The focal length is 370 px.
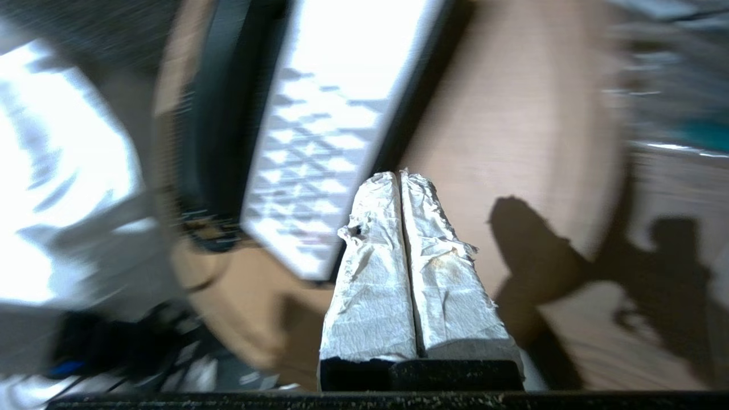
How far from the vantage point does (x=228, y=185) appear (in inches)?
10.91

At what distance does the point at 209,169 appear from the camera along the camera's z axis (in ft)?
0.868

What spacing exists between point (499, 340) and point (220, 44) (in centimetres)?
23.5

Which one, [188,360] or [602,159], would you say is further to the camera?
[188,360]

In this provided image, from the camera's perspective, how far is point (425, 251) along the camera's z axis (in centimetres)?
9.1

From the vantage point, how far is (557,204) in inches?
7.70

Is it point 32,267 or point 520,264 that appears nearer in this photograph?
point 520,264

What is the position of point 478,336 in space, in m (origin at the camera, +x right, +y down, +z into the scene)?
(0.023, 0.027, 0.075)

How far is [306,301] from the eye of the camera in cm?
30.5

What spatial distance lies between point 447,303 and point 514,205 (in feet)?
0.476

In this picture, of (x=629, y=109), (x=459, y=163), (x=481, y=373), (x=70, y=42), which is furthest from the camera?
(x=70, y=42)

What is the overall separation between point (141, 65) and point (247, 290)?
1.304 ft

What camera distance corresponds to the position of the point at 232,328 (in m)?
0.346

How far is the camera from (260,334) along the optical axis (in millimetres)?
335

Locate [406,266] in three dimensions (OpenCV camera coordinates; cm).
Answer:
(1.0, 1.4, 9.0)

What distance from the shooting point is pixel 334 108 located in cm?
22.1

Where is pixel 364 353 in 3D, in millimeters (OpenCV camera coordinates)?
(0, 28, 71)

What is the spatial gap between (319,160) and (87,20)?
15.98 inches

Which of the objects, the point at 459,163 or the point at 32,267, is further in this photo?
the point at 32,267

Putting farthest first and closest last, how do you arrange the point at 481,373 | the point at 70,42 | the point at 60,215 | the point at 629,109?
the point at 60,215
the point at 70,42
the point at 629,109
the point at 481,373

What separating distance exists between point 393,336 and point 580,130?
0.166m

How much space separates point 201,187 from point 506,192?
212 mm

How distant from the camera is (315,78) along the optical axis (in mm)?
222
